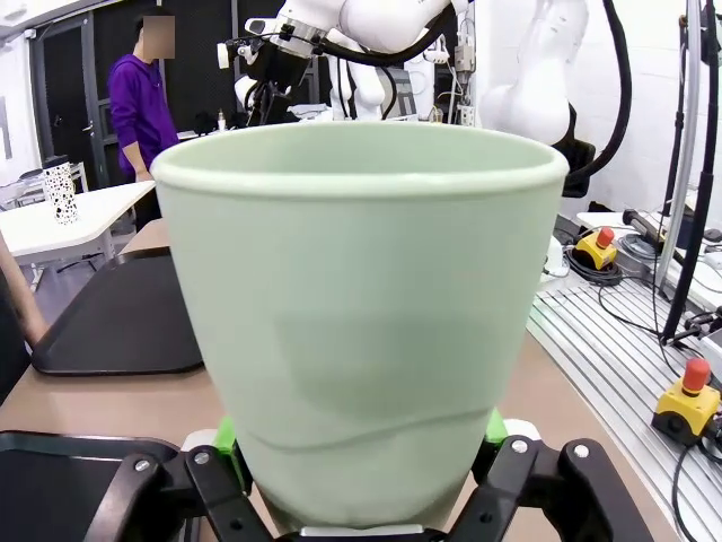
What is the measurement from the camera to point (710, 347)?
50.0cm

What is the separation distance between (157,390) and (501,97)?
2.321 feet

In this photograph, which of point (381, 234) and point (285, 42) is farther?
point (285, 42)

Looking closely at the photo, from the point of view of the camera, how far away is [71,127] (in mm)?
3591

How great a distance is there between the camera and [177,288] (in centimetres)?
53.4

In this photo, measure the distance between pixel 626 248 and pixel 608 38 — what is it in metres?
2.568

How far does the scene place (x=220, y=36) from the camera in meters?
3.546

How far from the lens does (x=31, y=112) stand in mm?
3231

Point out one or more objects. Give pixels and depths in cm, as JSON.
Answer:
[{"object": "ribbed metal bench", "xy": [609, 351], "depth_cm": 60.4}]

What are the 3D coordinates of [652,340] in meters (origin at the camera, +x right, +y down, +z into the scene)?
(0.542, 0.117, 0.616)

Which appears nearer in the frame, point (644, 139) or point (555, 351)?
point (555, 351)

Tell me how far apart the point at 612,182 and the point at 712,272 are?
2.266m

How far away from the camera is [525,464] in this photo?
8.9 cm

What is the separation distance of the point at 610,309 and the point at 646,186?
7.338ft

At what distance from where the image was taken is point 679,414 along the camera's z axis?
15.84 inches

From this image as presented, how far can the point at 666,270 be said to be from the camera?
740 mm

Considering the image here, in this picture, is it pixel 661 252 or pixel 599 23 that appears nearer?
pixel 661 252

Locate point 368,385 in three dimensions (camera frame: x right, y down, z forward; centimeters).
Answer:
(0.1, 1.8, 6.6)
